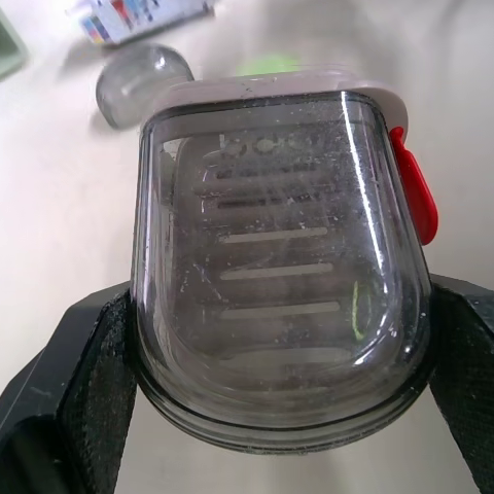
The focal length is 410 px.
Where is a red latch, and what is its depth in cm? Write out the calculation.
Pixel: (419, 198)
Edge pixels: (396, 127), (433, 237)
Size in the image = √((433 − 396)² + (237 − 127)²) = 116 px
True size ≈ 3.1 cm
Depth = focal length × true size / size in the image = 410 × 3.1 / 116 = 11.0 cm
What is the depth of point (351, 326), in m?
0.076
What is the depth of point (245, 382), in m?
0.074
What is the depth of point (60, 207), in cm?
24.8
